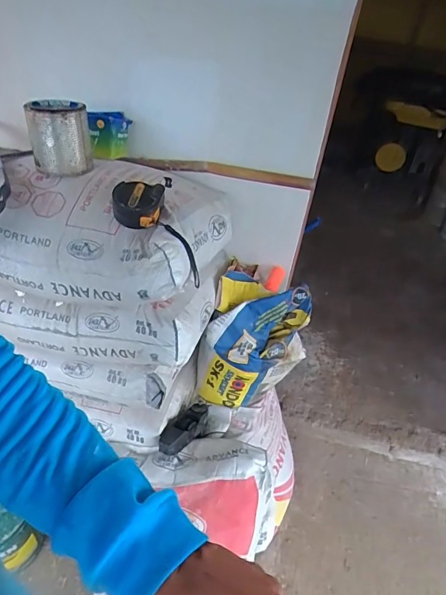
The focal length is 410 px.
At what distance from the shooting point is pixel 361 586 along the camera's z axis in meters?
1.165

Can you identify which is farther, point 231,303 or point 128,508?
point 231,303

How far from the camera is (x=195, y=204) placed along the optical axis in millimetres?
789

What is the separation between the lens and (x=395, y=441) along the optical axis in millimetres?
1446

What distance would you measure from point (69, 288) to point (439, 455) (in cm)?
136.3

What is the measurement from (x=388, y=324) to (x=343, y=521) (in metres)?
0.916

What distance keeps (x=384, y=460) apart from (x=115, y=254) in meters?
1.261

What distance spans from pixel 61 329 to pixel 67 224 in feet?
0.657

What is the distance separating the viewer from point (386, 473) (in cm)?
140.7

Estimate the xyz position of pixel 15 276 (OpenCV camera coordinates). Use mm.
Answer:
(-338, -35, 669)

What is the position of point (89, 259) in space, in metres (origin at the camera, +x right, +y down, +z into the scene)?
(-0.207, -0.059, 0.638)

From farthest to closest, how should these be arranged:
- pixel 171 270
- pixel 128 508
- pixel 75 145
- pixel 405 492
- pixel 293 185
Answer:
pixel 405 492, pixel 293 185, pixel 75 145, pixel 171 270, pixel 128 508

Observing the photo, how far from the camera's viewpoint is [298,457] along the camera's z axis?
1443 mm

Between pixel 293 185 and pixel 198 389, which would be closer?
pixel 293 185

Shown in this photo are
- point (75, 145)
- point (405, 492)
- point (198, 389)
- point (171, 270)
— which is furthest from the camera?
point (405, 492)

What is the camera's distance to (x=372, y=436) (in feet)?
4.773

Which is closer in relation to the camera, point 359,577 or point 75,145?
point 75,145

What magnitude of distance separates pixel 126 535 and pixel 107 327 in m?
0.518

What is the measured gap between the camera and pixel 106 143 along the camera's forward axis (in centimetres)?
82.5

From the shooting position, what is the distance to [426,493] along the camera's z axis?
1.357 meters

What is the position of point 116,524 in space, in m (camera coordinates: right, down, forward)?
(-0.064, 0.137, 0.248)

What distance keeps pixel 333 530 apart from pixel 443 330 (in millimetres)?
1022

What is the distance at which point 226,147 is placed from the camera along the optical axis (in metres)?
0.804
